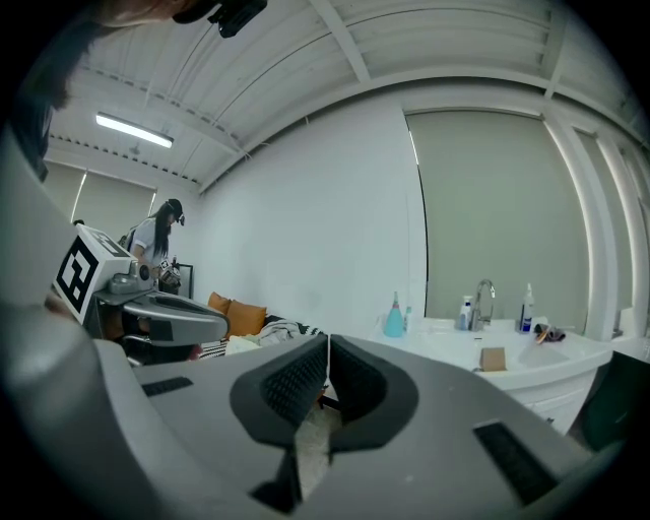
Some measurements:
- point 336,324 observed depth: 38.5 inches
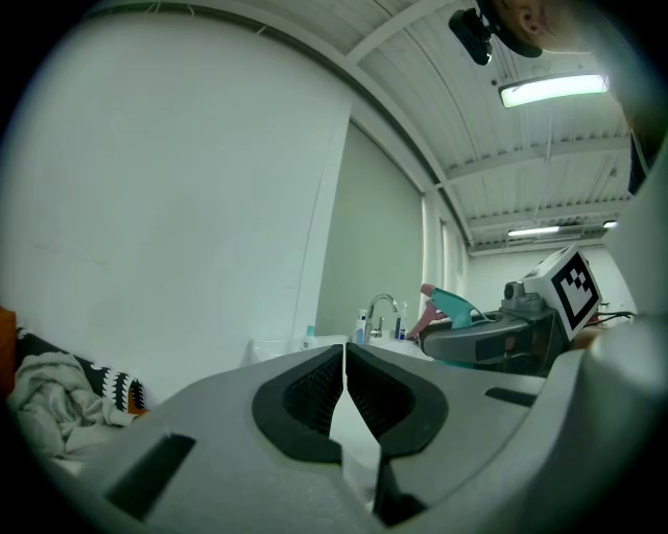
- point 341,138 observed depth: 31.9 inches
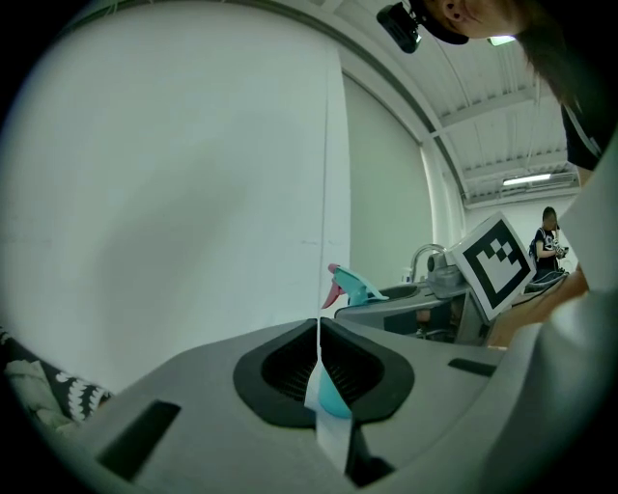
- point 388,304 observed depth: 5.0 inches
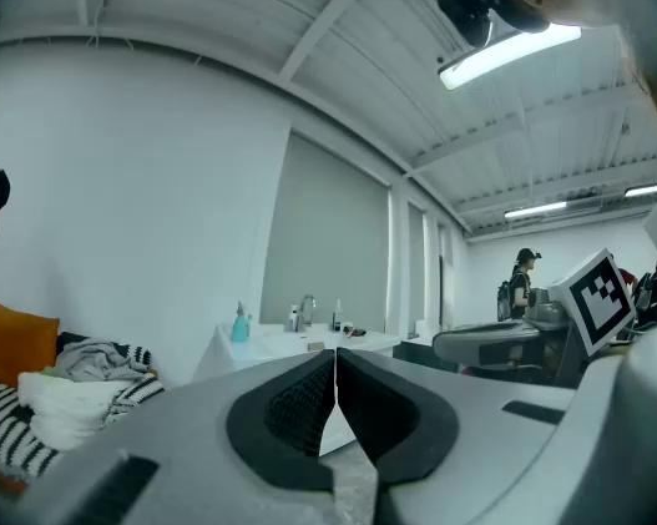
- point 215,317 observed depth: 38.3 inches
